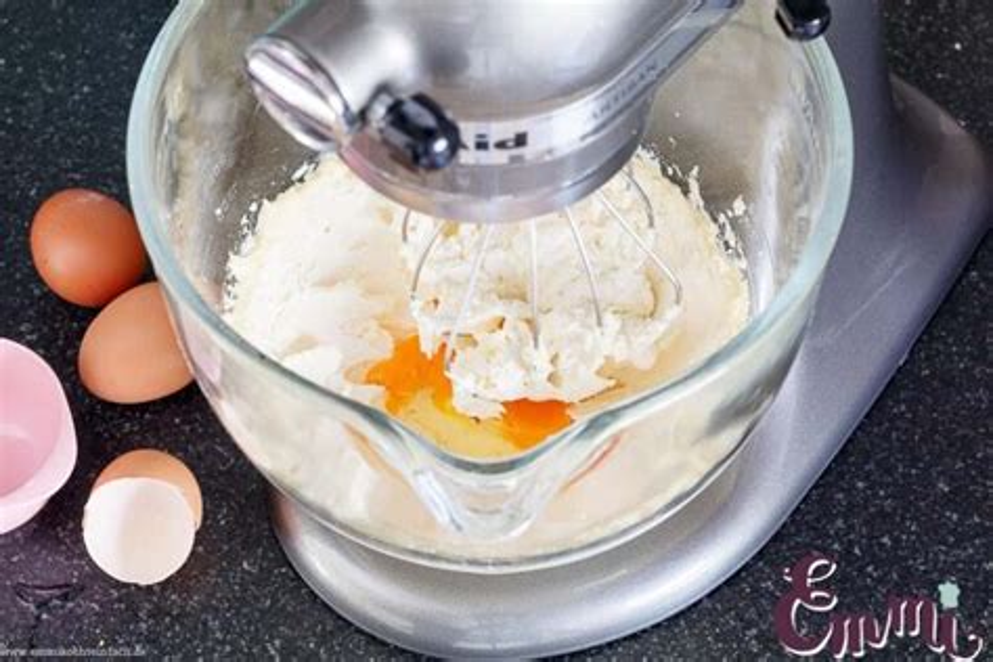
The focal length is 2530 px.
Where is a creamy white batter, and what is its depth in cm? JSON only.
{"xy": [495, 361], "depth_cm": 88.5}
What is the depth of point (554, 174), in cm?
74.7
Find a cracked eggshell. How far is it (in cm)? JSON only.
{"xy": [143, 516], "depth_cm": 91.3}
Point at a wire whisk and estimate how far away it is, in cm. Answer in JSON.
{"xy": [537, 258], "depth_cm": 90.5}
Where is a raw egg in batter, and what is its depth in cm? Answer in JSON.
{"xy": [445, 420], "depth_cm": 89.4}
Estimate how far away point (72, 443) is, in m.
0.937
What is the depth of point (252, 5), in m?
0.909
